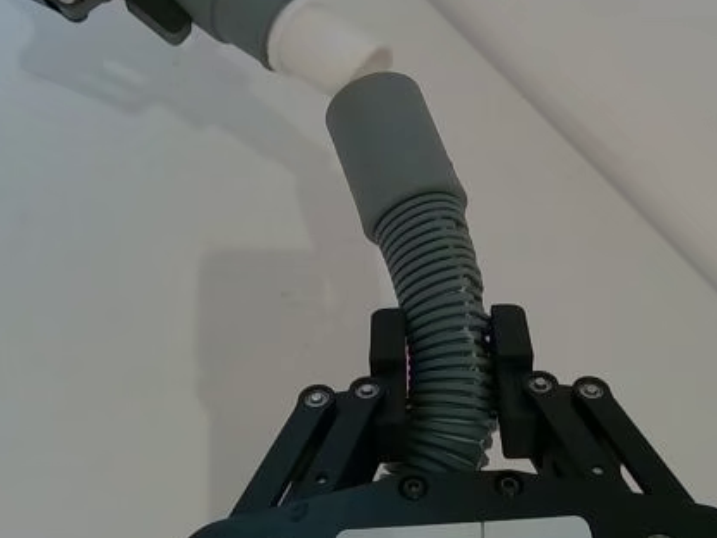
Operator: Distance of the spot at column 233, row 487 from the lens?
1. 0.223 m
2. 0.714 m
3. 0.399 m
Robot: 1. 0.223 m
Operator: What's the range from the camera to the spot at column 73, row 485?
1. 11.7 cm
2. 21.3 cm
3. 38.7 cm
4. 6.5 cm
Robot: 2. 21.3 cm
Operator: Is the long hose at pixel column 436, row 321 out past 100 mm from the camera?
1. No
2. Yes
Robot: 2. Yes
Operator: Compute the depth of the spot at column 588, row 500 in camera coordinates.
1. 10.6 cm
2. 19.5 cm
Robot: 1. 10.6 cm
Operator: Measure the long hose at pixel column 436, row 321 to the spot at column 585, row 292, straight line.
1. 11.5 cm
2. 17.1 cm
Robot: 2. 17.1 cm
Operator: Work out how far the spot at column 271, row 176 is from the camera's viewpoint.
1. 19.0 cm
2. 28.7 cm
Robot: 2. 28.7 cm
